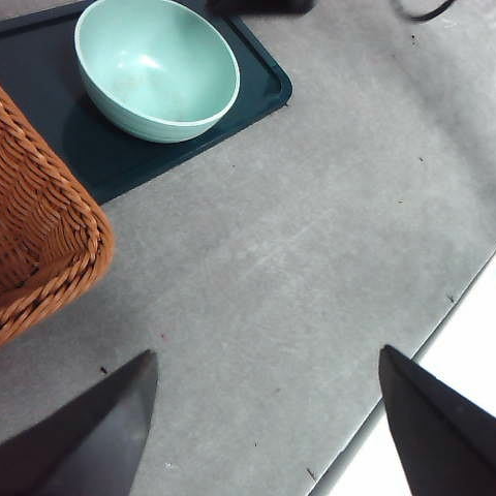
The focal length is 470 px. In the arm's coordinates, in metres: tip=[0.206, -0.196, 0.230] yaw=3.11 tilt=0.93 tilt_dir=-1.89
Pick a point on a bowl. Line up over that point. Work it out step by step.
Bowl: pixel (157, 67)
Spot straight below the gripper: (151, 453)
Error right in the picture ≈ -0.036 m
Error up in the picture ≈ 0.300 m
Picture right, in the arm's axes = (cos(yaw), sin(yaw)) = (cos(3.11), sin(3.11)) = (-1.000, 0.032)
Picture up, in the arm's axes = (-sin(yaw), cos(yaw)) = (-0.032, -1.000)
Move = error right × picture right + error up × picture up = -0.036 × (-1.000, 0.032) + 0.300 × (-0.032, -1.000) = (0.026, -0.301) m
New position = tip + move = (0.206, -0.196) + (0.026, -0.301) = (0.232, -0.497) m
Distance to move = √(0.026² + (-0.301)²) = 0.302 m
Already lined up (within 0.02 m)? 0.302 ≥ 0.02, so no
